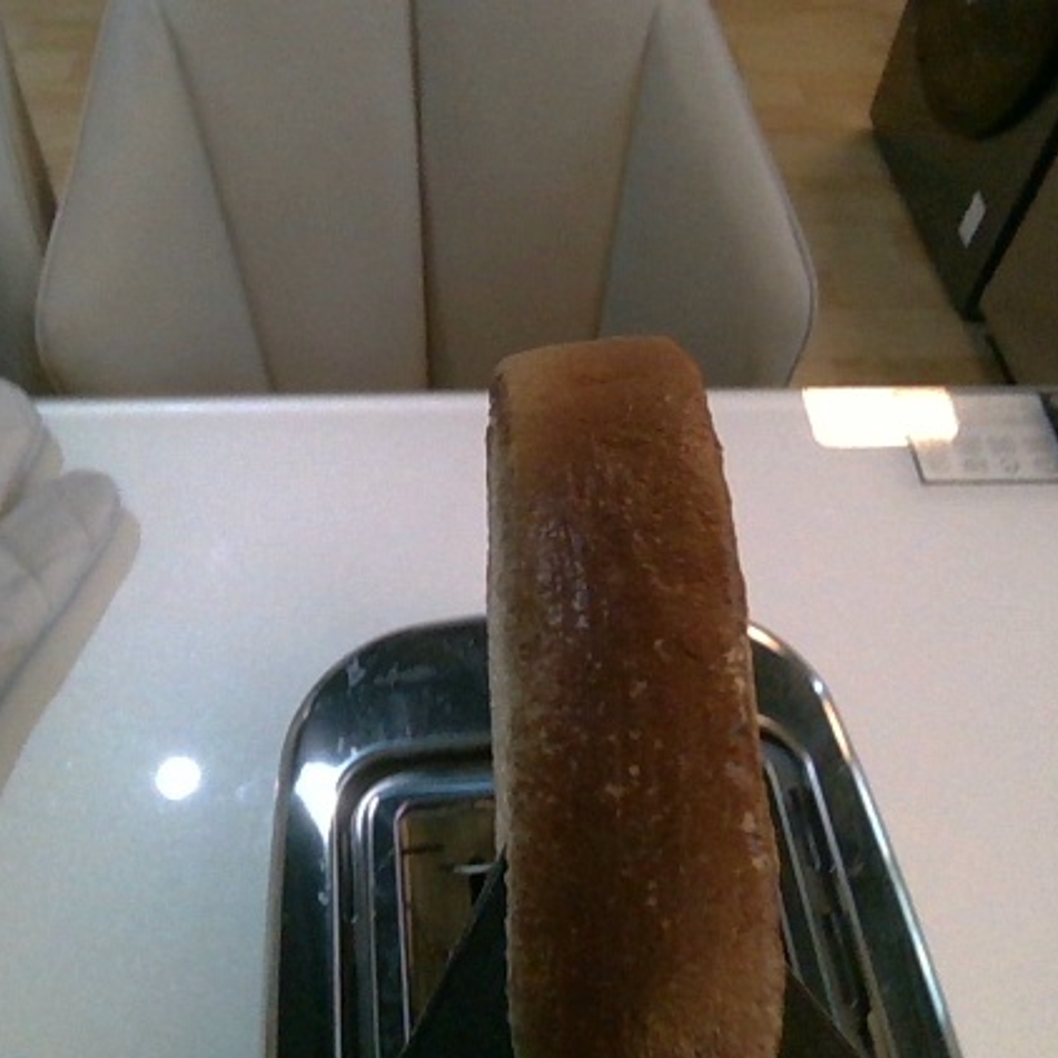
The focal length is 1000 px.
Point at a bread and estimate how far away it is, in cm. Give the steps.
Pixel: (630, 801)
Edges: (496, 779), (762, 762)
Size in pixels = sqrt((762 - 496)^2 + (779 - 762)^2) = 267 px
Physical size: about 1.9 cm
Depth = focal length * physical size / size in pixels = 1000 * 1.9 / 267 = 7.1 cm
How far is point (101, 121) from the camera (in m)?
0.586
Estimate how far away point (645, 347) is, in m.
0.088
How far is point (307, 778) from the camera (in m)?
0.252
